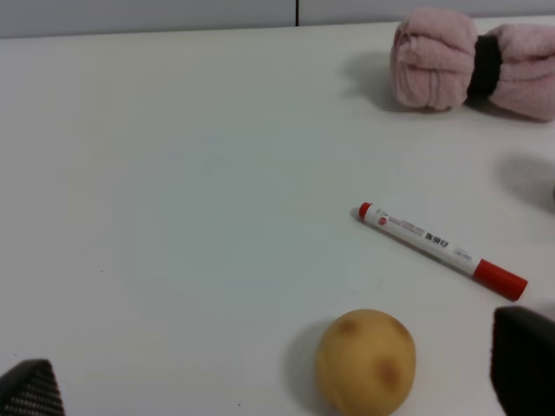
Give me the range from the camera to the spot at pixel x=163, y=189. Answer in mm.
500mm

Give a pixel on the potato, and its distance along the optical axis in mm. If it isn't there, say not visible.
x=365, y=363, 330mm

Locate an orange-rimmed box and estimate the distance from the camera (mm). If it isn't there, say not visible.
not visible

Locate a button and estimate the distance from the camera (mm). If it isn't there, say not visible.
not visible

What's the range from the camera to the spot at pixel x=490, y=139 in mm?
547mm

